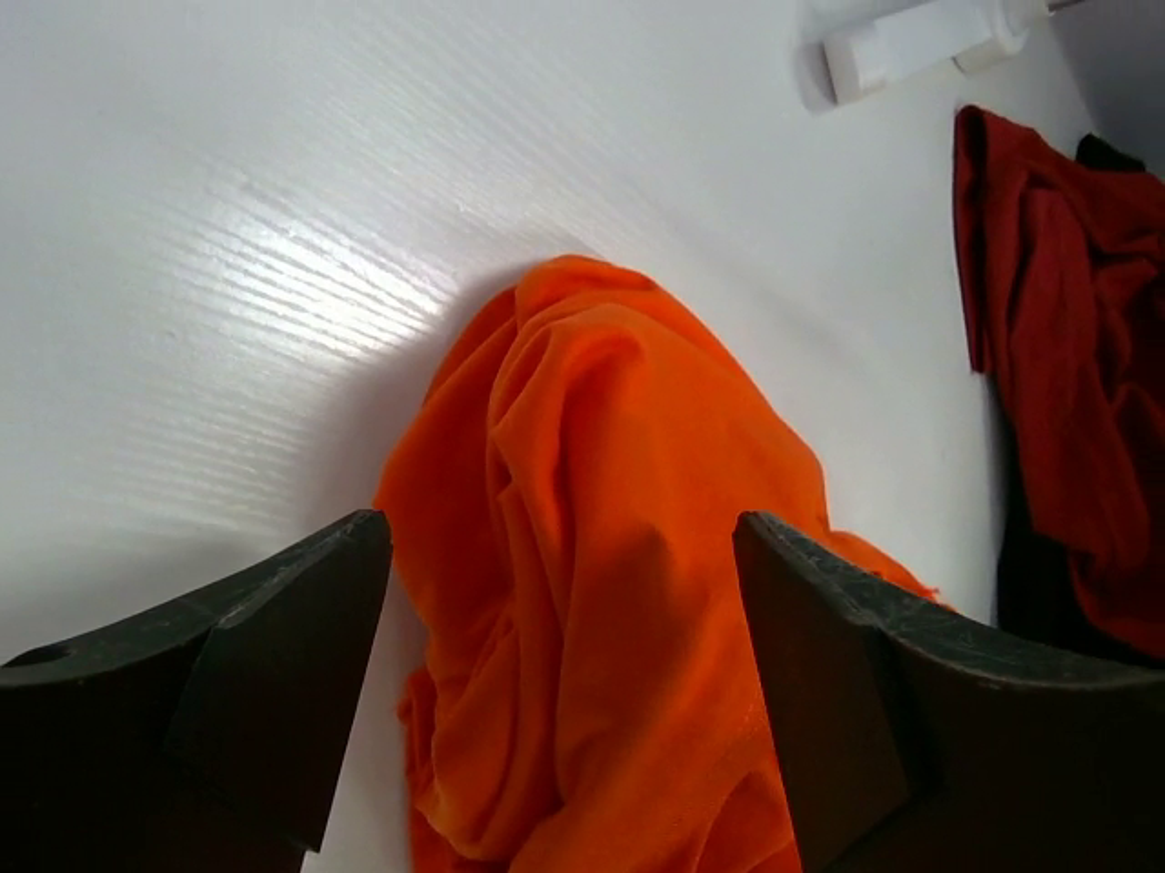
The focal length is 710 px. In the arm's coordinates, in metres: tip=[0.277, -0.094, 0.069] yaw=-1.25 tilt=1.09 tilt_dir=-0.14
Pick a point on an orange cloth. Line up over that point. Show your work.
Orange cloth: pixel (572, 477)
Where the gripper would land: (559, 524)
Gap right in the picture ≈ -0.002 m
Gap up in the picture ≈ 0.010 m
Picture right, in the arm's axes = (cos(yaw), sin(yaw)) = (cos(-1.25), sin(-1.25)) = (0.315, -0.949)
Picture up, in the arm's axes = (-sin(yaw), cos(yaw)) = (0.949, 0.315)
Move = gap right × picture right + gap up × picture up = -0.002 × (0.315, -0.949) + 0.010 × (0.949, 0.315) = (0.009, 0.005) m
Goal = tip + move = (0.277, -0.094) + (0.009, 0.005) = (0.286, -0.089) m
Length of the move = √(0.009² + 0.005²) = 0.010 m
Lined up before the move (within 0.02 m)? 0.010 < 0.02, so yes
